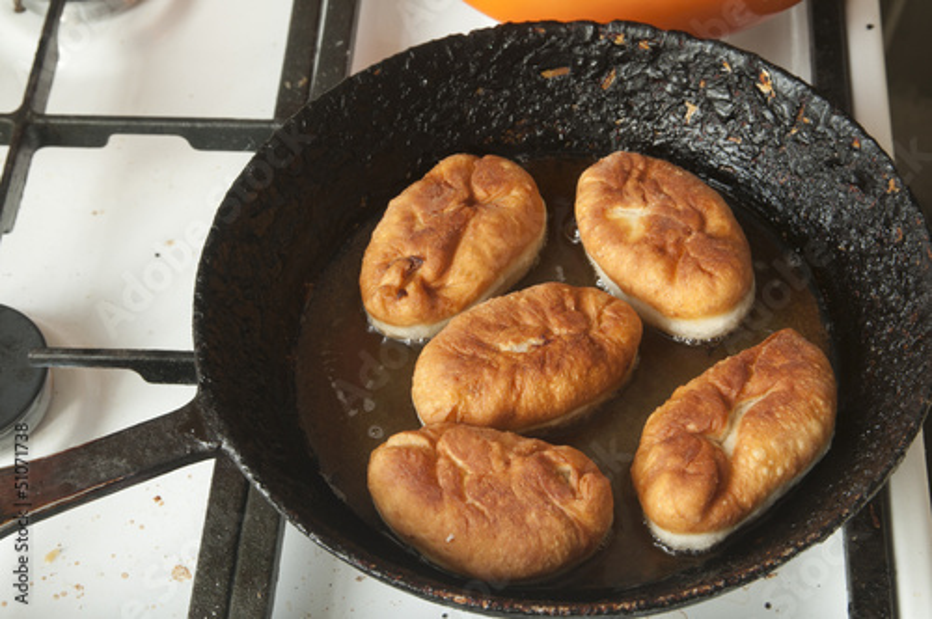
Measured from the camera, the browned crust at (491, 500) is 61 centimeters away.
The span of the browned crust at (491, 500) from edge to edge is 6 centimeters.
